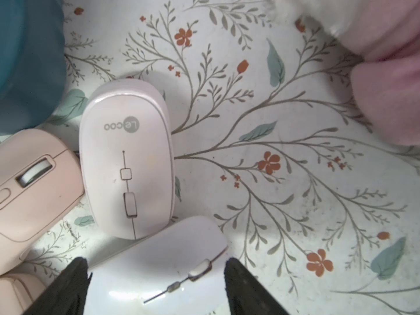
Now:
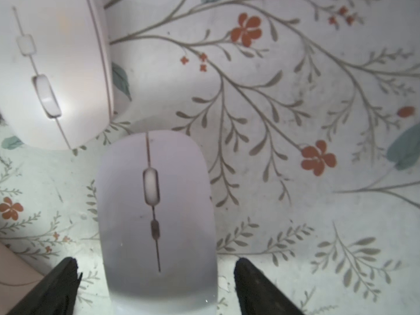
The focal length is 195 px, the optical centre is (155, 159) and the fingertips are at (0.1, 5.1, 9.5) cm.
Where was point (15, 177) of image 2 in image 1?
[80, 249]
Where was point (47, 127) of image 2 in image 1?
[123, 223]
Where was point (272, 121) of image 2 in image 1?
[285, 230]
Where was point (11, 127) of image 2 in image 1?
[94, 217]
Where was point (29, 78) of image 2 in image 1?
[121, 193]
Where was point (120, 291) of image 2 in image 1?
out of view
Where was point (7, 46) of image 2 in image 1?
[111, 173]
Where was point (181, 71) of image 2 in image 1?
[220, 185]
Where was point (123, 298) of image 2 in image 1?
out of view
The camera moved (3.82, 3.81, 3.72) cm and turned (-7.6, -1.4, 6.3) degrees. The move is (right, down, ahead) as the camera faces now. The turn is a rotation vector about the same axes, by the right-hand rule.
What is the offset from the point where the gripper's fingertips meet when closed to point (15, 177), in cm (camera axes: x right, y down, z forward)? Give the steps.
Same point in image 1: (80, 249)
Lens distortion: small
Corrected for the turn = (80, 249) rotated by (7.6, 1.4, -6.3) degrees = (97, 226)
Disparity in x = 97 - 15 = 82 px
Pixels from centre = 97 - 155 = -58 px
Depth = (focal length * move right - pixels from centre * move ahead) / disparity = (195 * 3.82 - (-58) * 3.72) / 82 = (744.9 - (-215.76)) / 82 = 960.66 / 82 = 11.7 cm
Right of the camera = (x - centre x) * depth / focal length = (15 - 155) * 11.7 / 195 = -8.4 cm
Down from the camera = (y - centre y) * depth / focal length = (177 - 159) * 11.7 / 195 = 1.1 cm
Offset = (right, down, depth) - fingertips = (-8.4, 1.1, 11.7) - (0.1, 5.1, 9.5) = (-8.5, -4.0, 2.2) cm
Between the fingers? no
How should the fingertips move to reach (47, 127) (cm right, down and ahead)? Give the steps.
Same point in image 1: (123, 223)
Lens distortion: small
Corrected for the turn = (123, 223) rotated by (7.6, 1.4, -6.3) degrees = (134, 198)
Disparity in x = 134 - 47 = 87 px
Pixels from centre = 134 - 155 = -21 px
Depth = (focal length * move right - pixels from centre * move ahead) / disparity = (195 * 3.82 - (-21) * 3.72) / 87 = (744.9 - (-78.12)) / 87 = 823.02 / 87 = 9.5 cm
Right of the camera = (x - centre x) * depth / focal length = (47 - 155) * 9.5 / 195 = -5.3 cm
Down from the camera = (y - centre y) * depth / focal length = (127 - 159) * 9.5 / 195 = -1.6 cm
Offset = (right, down, depth) - fingertips = (-5.3, -1.6, 9.5) - (0.1, 5.1, 9.5) = (-5.4, -6.7, 0.0) cm
Between the fingers? no
